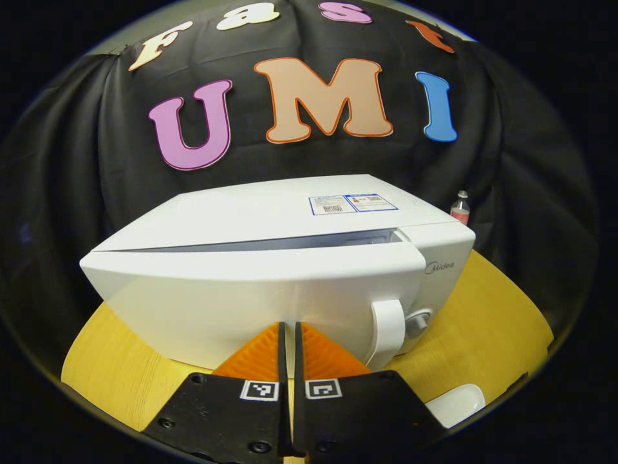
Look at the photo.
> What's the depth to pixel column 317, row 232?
15 centimetres
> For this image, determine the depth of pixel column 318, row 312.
13 centimetres
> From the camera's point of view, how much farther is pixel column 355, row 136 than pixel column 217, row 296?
36 centimetres
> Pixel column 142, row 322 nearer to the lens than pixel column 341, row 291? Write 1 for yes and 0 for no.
0
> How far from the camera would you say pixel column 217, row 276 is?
11 centimetres
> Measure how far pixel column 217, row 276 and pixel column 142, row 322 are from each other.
15 centimetres
